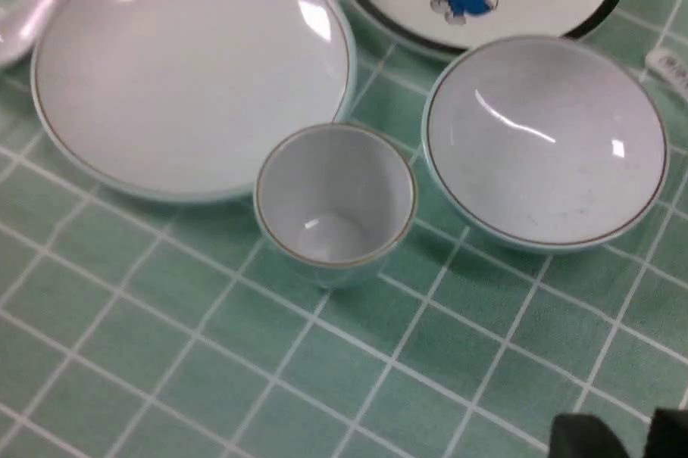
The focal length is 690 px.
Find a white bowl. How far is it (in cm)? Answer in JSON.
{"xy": [545, 148], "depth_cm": 40.9}
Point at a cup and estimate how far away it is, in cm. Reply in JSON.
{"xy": [336, 182], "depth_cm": 35.8}
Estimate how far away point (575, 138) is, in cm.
40.7
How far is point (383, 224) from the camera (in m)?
0.359
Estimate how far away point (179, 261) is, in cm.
37.5
